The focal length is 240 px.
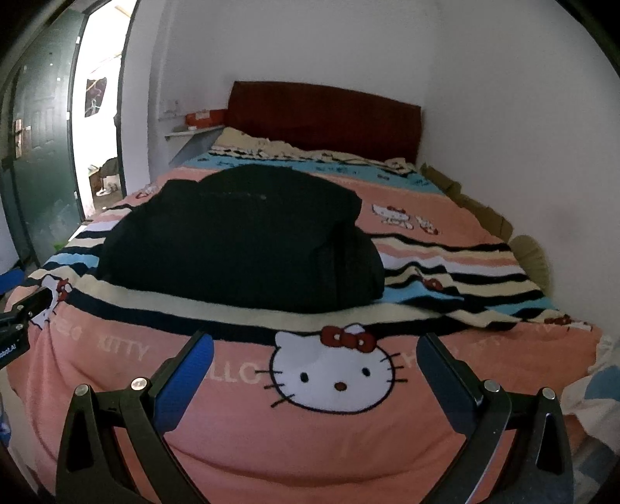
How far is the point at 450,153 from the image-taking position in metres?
1.136

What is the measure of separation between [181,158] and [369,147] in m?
1.359

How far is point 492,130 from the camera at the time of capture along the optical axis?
731 mm

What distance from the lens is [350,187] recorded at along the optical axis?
1.030 metres

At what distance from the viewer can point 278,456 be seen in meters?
0.174

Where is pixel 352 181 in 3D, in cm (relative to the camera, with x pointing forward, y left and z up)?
(111.8, -18.4, 41.0)

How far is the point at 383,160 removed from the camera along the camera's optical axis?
5.306 feet

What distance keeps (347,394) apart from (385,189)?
105.3 centimetres

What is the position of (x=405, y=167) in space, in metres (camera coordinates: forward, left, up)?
(1.424, -0.601, 0.650)

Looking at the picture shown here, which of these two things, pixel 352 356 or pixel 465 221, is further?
pixel 465 221

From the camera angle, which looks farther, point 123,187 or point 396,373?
point 123,187

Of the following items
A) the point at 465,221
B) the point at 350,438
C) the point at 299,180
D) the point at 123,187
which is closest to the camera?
the point at 350,438

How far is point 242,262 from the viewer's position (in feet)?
1.091

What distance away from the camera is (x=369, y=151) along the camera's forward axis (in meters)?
1.585

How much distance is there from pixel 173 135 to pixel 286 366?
5.378 ft

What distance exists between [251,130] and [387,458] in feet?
6.098

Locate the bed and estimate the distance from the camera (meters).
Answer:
(349, 446), 0.189 meters

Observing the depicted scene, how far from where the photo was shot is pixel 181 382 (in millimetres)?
74
